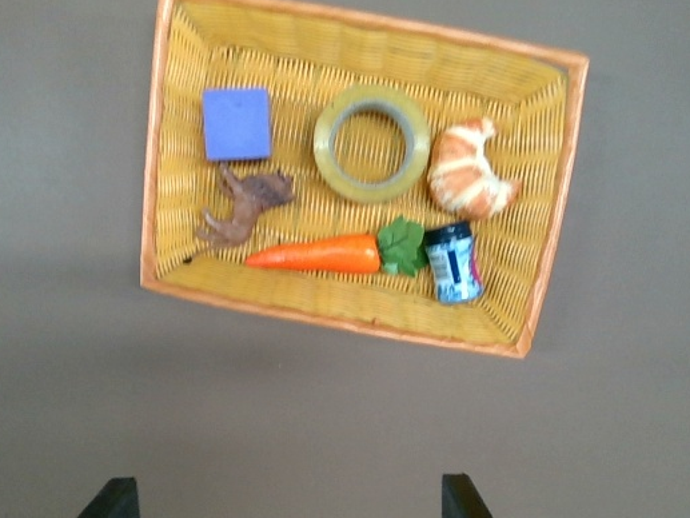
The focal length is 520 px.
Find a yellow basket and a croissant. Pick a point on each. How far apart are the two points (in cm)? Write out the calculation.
Yellow basket: at (306, 52), depth ≈ 50.6 cm
Croissant: at (466, 187), depth ≈ 49.9 cm
Offset in the image plane ≈ 20.6 cm
Depth offset = 50.6 - 49.9 = 0.7 cm
Straight-line distance = sqrt(offset in the image plane^2 + depth offset^2) = sqrt(20.6^2 + 0.7^2) = 20.6 cm
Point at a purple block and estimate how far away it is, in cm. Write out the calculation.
Location: (235, 112)
Edges: (235, 88), (238, 159)
Apparent span = sqrt((238 - 235)^2 + (159 - 88)^2) = 71 px
Physical span ≈ 6.3 cm
Distance = focal length * physical span / apparent span = 520 * 6.3 / 71 = 46.1 cm
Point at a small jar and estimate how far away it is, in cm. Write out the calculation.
Location: (449, 246)
Edges: (445, 227), (463, 302)
Apparent span = sqrt((463 - 445)^2 + (302 - 227)^2) = 77 px
Physical span ≈ 7.6 cm
Distance = focal length * physical span / apparent span = 520 * 7.6 / 77 = 51.3 cm
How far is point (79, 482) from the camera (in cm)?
60.5
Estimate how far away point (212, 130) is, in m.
0.478
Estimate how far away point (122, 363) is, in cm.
58.1
